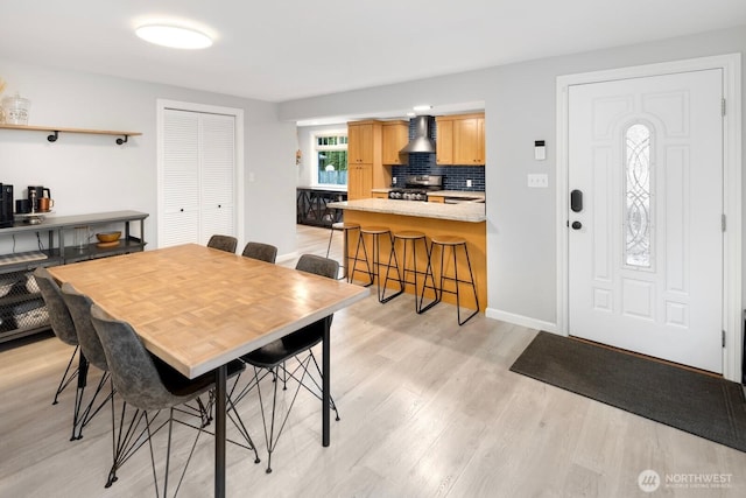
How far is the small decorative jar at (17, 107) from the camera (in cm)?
334.0
